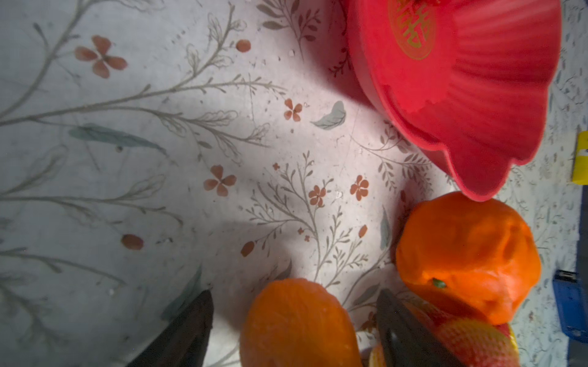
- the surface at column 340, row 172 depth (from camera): 14 cm
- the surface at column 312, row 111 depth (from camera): 12 cm
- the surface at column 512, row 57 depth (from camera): 18 cm
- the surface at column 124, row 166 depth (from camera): 8 cm
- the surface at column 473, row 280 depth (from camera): 11 cm
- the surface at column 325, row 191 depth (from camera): 13 cm
